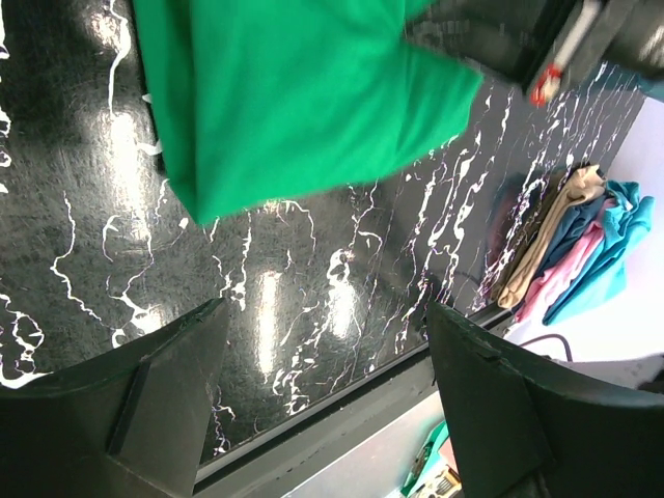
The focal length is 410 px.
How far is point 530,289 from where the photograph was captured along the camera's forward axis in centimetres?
62.5

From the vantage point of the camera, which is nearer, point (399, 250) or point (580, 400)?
point (580, 400)

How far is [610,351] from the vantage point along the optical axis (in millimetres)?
798

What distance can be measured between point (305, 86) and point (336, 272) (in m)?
0.174

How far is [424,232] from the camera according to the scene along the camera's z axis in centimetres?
40.2

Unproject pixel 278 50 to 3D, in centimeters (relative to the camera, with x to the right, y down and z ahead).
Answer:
(-2.6, -9.7, 19.3)

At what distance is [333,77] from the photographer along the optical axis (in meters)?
0.217

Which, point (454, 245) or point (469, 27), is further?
point (454, 245)

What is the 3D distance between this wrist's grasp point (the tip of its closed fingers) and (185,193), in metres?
0.110

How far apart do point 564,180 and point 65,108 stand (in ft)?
1.925

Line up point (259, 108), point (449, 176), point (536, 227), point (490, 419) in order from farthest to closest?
point (536, 227), point (449, 176), point (259, 108), point (490, 419)

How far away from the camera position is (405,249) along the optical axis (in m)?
0.396

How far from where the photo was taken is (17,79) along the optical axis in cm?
15.6

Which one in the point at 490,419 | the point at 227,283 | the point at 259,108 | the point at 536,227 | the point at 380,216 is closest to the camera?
the point at 490,419

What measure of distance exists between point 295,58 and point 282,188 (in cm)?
6.6

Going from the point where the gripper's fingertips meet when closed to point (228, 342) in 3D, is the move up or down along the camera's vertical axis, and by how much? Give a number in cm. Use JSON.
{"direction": "down", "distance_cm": 4.9}

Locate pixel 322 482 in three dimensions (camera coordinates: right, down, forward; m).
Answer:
(-0.016, 0.330, 0.575)

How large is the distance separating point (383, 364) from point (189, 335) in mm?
425

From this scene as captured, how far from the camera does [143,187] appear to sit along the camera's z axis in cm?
20.8

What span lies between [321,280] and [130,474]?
0.264m

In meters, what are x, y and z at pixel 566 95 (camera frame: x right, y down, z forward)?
(0.257, -0.173, 0.441)

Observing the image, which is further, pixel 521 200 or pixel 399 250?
pixel 521 200

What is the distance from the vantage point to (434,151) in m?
0.343

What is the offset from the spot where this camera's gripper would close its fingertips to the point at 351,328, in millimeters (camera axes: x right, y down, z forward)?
(20, 57, 260)

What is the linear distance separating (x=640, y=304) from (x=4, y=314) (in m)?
0.899

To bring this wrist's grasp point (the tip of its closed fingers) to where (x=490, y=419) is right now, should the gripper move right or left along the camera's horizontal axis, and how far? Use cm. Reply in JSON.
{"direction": "right", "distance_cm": 3.7}

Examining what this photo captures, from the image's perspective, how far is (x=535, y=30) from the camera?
0.216m
